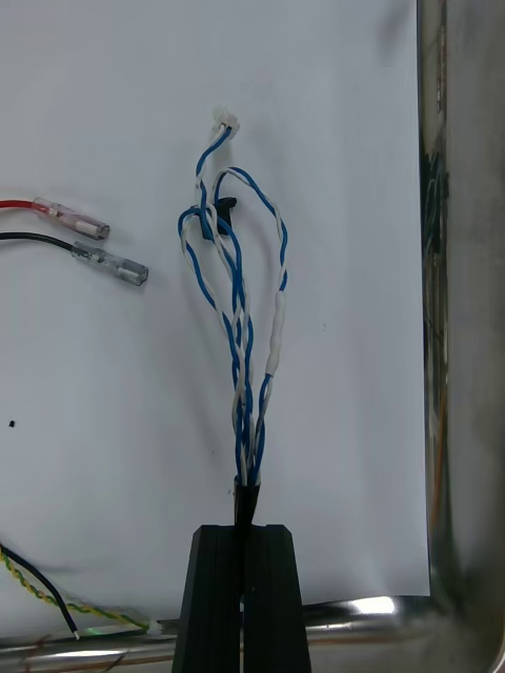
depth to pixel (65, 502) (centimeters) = 15.4
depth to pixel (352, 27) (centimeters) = 11.2
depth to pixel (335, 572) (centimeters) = 16.5
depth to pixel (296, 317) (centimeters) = 13.5
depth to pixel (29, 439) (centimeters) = 14.6
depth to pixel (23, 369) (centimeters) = 13.8
